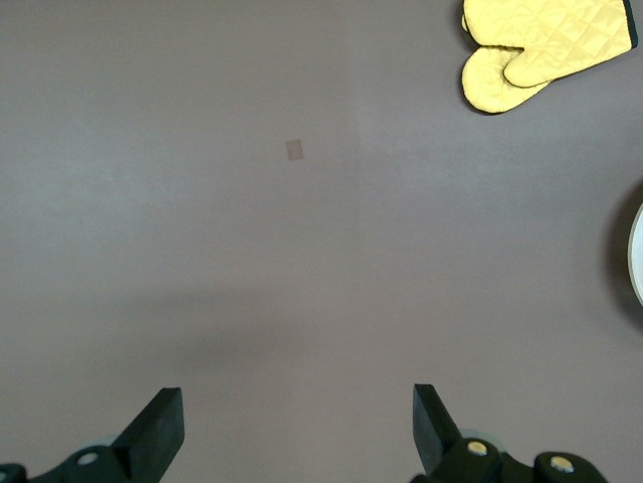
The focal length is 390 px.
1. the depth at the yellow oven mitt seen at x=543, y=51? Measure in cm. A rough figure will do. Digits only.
55
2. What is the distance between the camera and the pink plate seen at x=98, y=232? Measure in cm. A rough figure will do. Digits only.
Not in this picture
